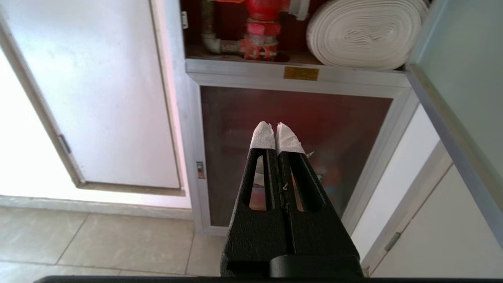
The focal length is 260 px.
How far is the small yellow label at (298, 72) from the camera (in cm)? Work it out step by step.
Real span ≈ 9.1 cm
Edge pixels: (284, 72), (318, 74)
Span in the image = sqrt((318 - 284)^2 + (74 - 72)^2) = 34 px
Depth = focal length * real span / span in the image = 260 * 9.1 / 34 = 69.6 cm
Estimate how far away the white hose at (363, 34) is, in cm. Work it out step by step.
Real span ≈ 28.0 cm
Edge pixels: (307, 34), (418, 34)
Span in the image = 418 - 307 = 111 px
Depth = focal length * real span / span in the image = 260 * 28.0 / 111 = 65.6 cm
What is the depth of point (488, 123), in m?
0.370
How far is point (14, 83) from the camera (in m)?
0.964
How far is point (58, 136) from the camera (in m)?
1.147
